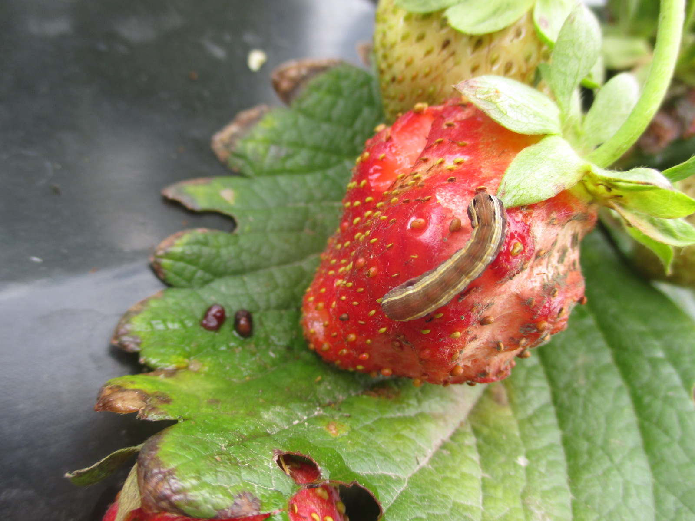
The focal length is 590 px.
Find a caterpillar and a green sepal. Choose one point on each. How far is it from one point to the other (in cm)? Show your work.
Caterpillar: pixel (454, 267), depth ≈ 6.0 cm
Green sepal: pixel (573, 54), depth ≈ 7.1 cm
Gap across the image ≈ 3.0 cm
Depth gap = 7.1 − 6.0 = 1.1 cm
Straight-line distance = √(gap across the image² + depth gap²) = √(3.0² + 1.1²) = 3.2 cm
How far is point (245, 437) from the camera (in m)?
0.067
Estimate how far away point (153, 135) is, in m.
0.095
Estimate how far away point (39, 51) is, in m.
0.091
